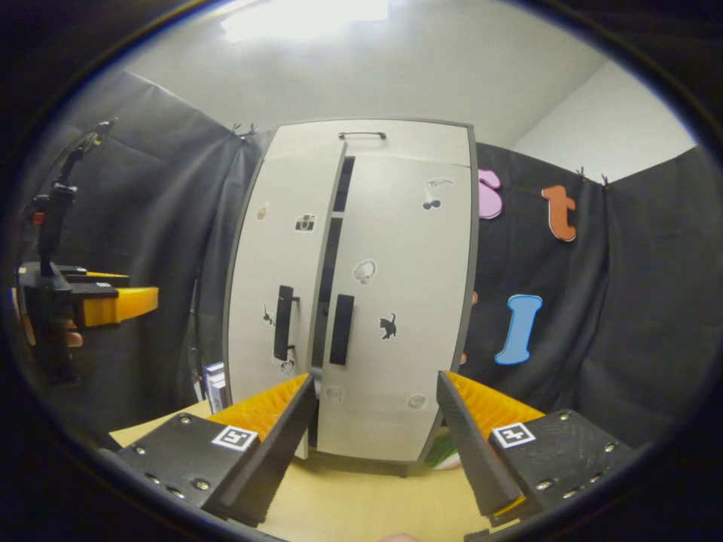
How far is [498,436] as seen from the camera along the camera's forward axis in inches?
2.32

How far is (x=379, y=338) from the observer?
44.5cm

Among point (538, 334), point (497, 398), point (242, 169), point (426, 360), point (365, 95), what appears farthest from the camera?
point (365, 95)

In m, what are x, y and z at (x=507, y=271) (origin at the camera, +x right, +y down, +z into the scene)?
(0.533, -0.001, 0.764)

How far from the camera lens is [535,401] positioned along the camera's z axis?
715 mm

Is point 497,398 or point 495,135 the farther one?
point 495,135

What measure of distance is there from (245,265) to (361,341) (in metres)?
0.319

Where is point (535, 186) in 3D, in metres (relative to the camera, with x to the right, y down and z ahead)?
(0.718, -0.409, 0.755)

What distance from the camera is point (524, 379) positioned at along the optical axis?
737 millimetres

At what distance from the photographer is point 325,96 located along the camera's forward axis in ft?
5.045

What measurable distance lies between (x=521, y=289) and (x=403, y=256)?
605 millimetres

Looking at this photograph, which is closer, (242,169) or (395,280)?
(395,280)

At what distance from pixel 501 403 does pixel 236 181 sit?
1195 mm

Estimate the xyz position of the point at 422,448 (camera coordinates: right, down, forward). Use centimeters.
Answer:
(14.1, 48.7, 42.0)

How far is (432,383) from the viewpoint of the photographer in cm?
42.1

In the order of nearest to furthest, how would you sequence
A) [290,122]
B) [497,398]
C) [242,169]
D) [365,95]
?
[497,398] → [290,122] → [242,169] → [365,95]

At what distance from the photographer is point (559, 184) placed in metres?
0.738

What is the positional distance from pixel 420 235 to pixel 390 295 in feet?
0.477

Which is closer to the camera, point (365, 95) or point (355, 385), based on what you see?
point (355, 385)

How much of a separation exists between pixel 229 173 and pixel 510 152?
1.261 meters

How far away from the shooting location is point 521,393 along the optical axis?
0.733m

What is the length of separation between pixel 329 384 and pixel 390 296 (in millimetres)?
245

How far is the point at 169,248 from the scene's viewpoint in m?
0.661
